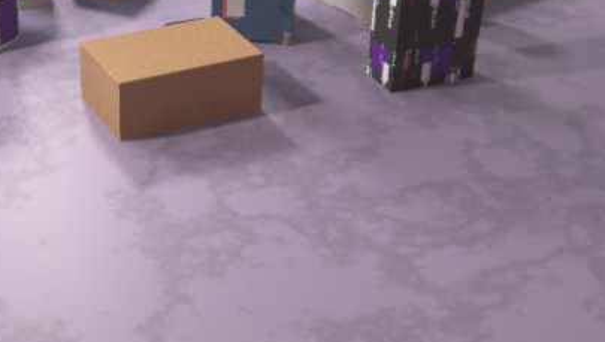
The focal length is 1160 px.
From the viewpoint of this shot, is the spot at (523, 151) under 160 cm away? Answer: Yep.
What's the camera's distance to the spot at (309, 251)? Answer: 74 cm.
How much distance separates the camera from the spot at (226, 35)? Answer: 89 cm.
How far is the spot at (454, 212) from me, looking through this camera? Answer: 79 cm.
